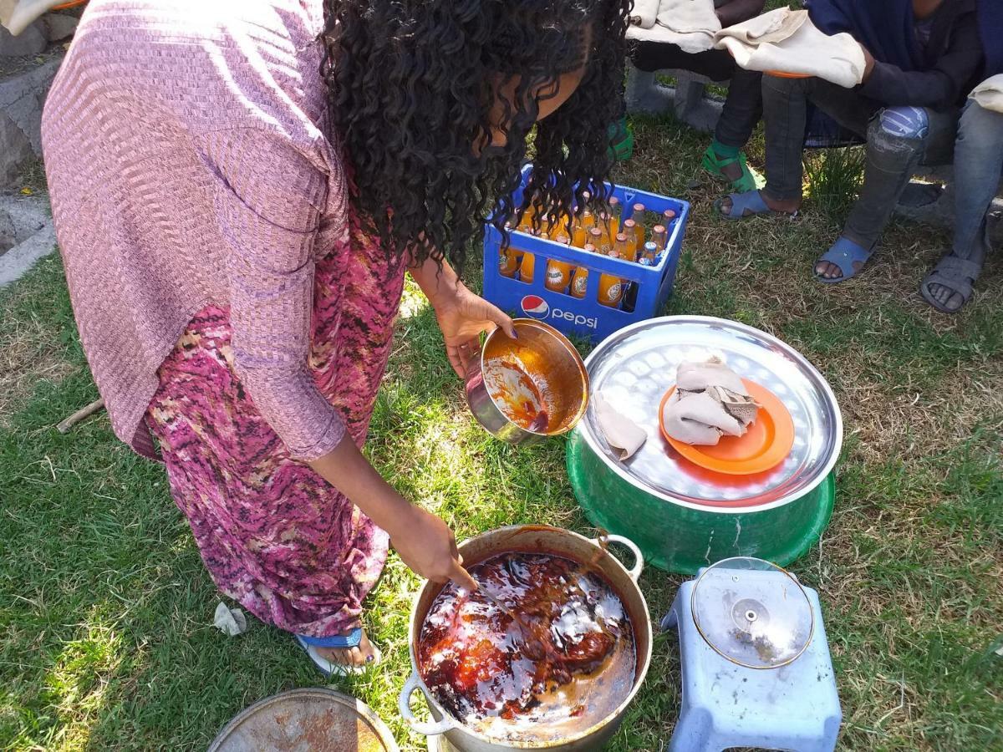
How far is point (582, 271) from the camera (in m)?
2.871
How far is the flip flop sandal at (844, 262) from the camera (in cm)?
328.9
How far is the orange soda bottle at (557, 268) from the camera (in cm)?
289.8
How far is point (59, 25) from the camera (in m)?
4.004
